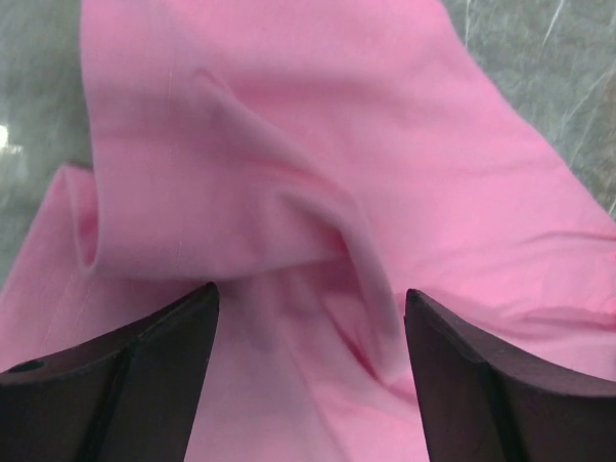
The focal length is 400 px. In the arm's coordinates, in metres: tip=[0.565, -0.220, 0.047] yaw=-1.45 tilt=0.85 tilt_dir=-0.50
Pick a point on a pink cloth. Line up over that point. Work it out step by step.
Pink cloth: at (317, 158)
Where the gripper would land: (284, 281)
Gap right in the image ≈ 0.013 m
Gap up in the image ≈ 0.050 m
Image right, in the arm's axes = (cos(yaw), sin(yaw)) = (cos(-1.45), sin(-1.45)) = (0.121, -0.993)
Image up, in the arm's axes = (-sin(yaw), cos(yaw)) = (0.993, 0.121)
Move = gap right × image right + gap up × image up = 0.013 × (0.121, -0.993) + 0.050 × (0.993, 0.121) = (0.051, -0.007) m
Goal = tip + move = (0.565, -0.220) + (0.051, -0.007) = (0.616, -0.227) m
Length of the move = √(0.051² + (-0.007)²) = 0.051 m
Lined up to begin with (within 0.02 m)? 0.051 ≥ 0.02, so no
